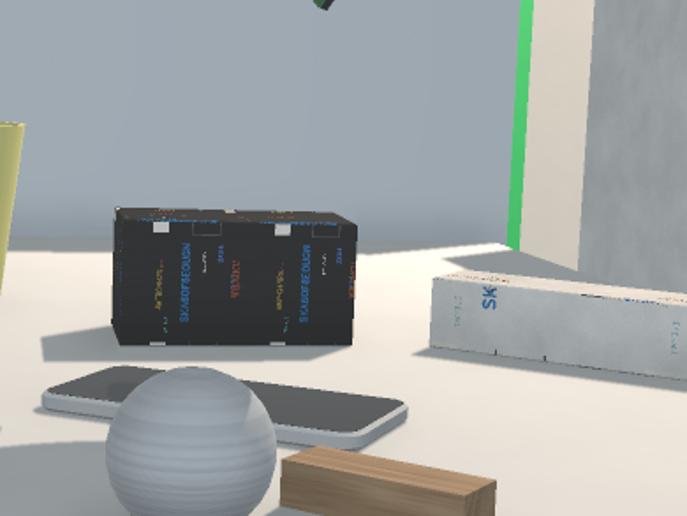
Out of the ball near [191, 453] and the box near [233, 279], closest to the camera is the ball.
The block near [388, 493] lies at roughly 0.52 metres from the camera.
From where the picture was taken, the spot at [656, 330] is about 0.80 metres away.
